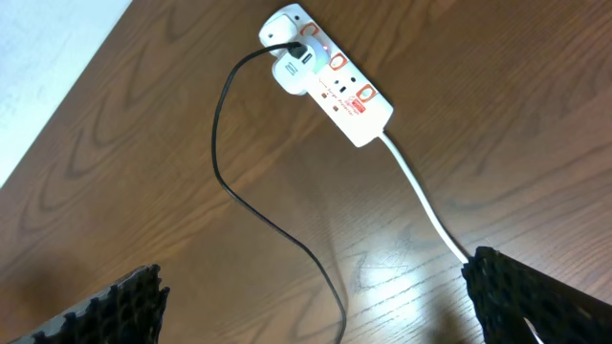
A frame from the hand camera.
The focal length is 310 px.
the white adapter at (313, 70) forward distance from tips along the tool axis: 31.3 cm
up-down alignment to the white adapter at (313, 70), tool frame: Up: 2.7 cm
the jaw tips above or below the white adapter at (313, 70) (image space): Below
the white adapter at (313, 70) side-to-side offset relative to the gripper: Right: 1.0 cm
